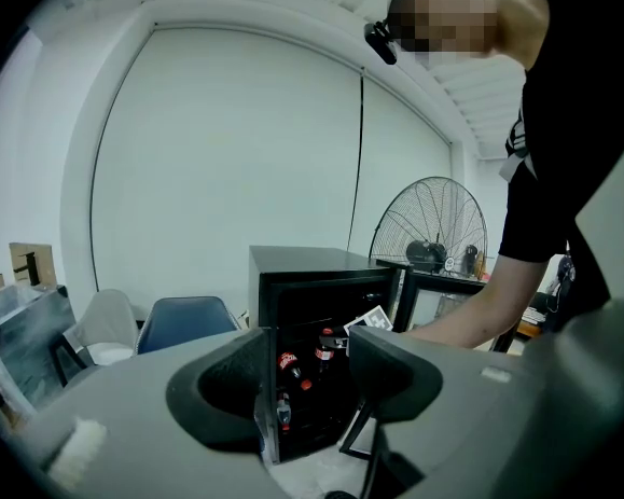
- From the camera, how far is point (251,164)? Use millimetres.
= 809
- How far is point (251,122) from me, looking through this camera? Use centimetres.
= 75
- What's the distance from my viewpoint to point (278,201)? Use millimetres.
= 915
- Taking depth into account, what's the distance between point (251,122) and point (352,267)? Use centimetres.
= 96
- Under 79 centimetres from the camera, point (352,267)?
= yes
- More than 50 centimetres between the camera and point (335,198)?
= yes
